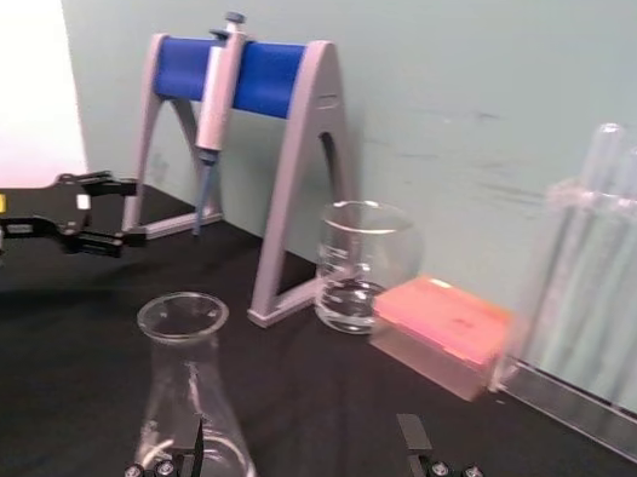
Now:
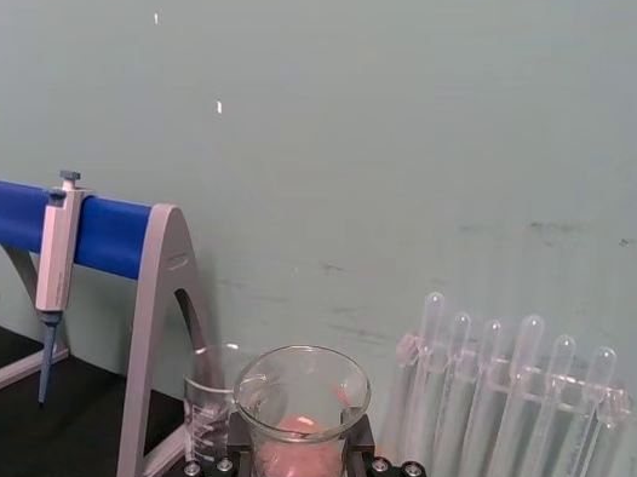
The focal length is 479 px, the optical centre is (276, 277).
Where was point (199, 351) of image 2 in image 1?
[338, 204]
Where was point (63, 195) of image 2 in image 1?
[227, 35]
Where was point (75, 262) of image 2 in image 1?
[234, 106]
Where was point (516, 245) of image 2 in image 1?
out of view
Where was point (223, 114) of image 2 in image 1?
out of view
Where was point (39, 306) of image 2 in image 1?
[199, 144]
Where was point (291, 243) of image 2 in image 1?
[446, 92]
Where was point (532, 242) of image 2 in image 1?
out of view
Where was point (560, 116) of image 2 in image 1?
out of view
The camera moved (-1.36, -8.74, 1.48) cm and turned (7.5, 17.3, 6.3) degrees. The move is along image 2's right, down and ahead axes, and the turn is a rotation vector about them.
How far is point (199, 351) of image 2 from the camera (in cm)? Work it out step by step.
In image 1: (338, 204)
Lens distortion: small
Without the rotation = (338, 204) rotated by (-7.5, -17.3, -6.3) degrees = (187, 269)
Parallax in y = 269 − 351 = -82 px
Pixels from centre = 269 − 277 = -8 px
Depth = (focal length × move down − pixels from centre × move ahead) ÷ parallax = (479 × (-8.74) − (-8) × 1.48) ÷ (-82) = (-4186.46 − (-11.84)) ÷ (-82) = -4174.62 ÷ (-82) = 50.9 cm
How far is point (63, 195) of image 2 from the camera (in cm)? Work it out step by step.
In image 1: (227, 35)
Lens distortion: small
Without the rotation = (227, 35) rotated by (-7.5, -17.3, -6.3) degrees = (54, 107)
Parallax in y = 107 − 195 = -88 px
Pixels from centre = 107 − 277 = -170 px
Depth = (focal length × move down − pixels from centre × move ahead) ÷ parallax = (479 × (-8.74) − (-170) × 1.48) ÷ (-88) = (-4186.46 − (-251.6)) ÷ (-88) = -3934.86 ÷ (-88) = 44.7 cm
